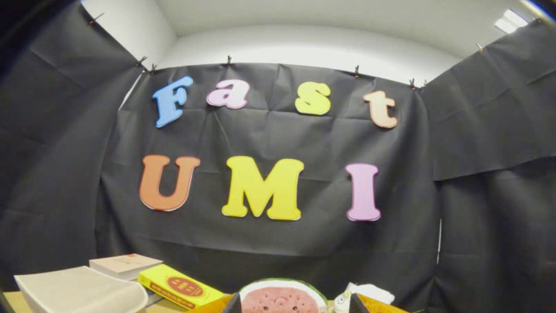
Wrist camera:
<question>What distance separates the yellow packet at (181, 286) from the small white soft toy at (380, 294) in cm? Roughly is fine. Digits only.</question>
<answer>65</answer>
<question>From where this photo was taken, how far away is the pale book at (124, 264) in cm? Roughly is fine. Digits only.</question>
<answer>56</answer>
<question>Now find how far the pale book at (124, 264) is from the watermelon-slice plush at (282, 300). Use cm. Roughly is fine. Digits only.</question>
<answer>59</answer>
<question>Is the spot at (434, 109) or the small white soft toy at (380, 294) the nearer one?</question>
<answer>small white soft toy at (380, 294)</answer>
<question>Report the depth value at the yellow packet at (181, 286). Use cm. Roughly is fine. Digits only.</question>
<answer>55</answer>
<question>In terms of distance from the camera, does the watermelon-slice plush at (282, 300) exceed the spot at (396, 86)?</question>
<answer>no</answer>
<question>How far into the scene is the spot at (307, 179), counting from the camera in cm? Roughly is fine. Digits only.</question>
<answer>100</answer>
